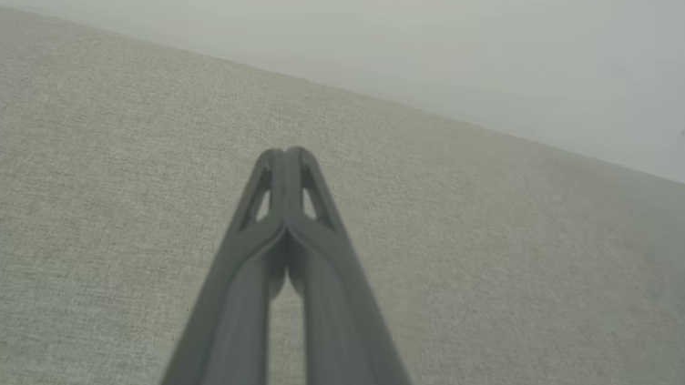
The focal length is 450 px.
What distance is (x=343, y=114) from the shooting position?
16.20 inches

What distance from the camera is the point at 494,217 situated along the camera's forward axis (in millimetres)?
358

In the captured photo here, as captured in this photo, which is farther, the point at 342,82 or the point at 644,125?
the point at 644,125

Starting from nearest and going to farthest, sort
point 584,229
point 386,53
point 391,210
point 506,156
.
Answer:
point 391,210 → point 584,229 → point 506,156 → point 386,53

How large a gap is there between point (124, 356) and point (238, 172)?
0.13m

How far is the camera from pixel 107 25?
1.867ft

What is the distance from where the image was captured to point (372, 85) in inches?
26.17

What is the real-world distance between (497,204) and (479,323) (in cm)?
13.1

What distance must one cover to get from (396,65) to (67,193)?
0.51 m

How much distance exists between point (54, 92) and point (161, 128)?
8.0 centimetres

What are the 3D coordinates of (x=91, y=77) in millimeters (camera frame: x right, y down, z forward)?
(-192, -87, 319)

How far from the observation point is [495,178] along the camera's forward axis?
1.345 ft

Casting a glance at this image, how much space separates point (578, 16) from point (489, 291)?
52.1cm

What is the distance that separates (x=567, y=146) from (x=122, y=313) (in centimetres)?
76.6

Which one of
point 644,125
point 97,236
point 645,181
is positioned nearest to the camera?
point 97,236

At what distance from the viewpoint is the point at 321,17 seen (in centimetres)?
59.1

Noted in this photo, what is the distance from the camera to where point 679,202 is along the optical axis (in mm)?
529

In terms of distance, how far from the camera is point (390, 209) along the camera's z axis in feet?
1.04

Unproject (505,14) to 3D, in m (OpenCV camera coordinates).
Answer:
(0.229, -0.250, 0.615)

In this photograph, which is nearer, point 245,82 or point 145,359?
point 145,359

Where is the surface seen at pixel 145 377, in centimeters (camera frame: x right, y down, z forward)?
(-8.0, 7.5, 18.5)

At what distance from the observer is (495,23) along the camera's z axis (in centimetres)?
62.3

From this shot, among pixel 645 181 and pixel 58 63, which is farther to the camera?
pixel 645 181
